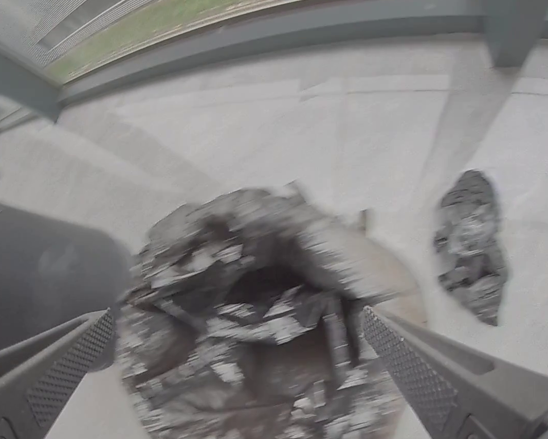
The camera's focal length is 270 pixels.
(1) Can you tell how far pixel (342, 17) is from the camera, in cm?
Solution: around 40.9 cm
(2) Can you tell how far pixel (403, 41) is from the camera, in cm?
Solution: around 40.5 cm
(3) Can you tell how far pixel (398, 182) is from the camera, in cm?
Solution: around 38.1 cm
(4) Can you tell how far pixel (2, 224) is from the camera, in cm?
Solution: around 26.2 cm
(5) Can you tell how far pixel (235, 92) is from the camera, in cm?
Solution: around 52.3 cm
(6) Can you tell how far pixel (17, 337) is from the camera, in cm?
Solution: around 25.3 cm
